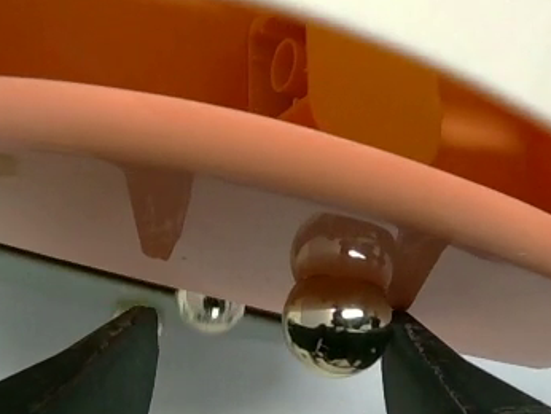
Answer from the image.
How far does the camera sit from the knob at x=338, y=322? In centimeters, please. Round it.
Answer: 12cm
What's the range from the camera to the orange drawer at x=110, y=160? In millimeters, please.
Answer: 95mm
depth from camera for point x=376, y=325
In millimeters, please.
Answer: 124mm
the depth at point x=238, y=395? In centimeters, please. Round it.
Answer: 33cm
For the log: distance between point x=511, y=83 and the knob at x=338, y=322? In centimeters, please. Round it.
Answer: 5cm
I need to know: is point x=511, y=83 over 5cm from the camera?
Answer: Yes
